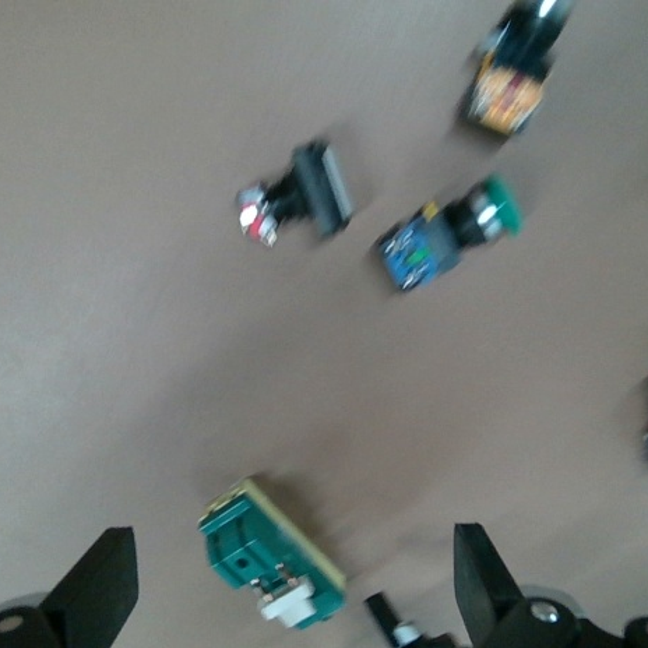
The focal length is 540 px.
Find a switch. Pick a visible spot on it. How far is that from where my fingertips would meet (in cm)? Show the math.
Where the fingertips would meet: at (295, 534), depth ≈ 16.4 cm
Switch: at (273, 553), depth ≈ 36.8 cm
Ahead = object depth - fingertip depth = 36.8 - 16.4 = 20.4 cm
Right of the fingertips ≈ -2.9 cm
Down from the fingertips ≈ 8.8 cm
Total distance = √(ahead² + right² + down²) = √(20.4² + (-2.9)² + 8.8²) = 22.4 cm
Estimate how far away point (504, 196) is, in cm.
29.9
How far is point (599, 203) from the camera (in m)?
0.329
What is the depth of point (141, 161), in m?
0.320
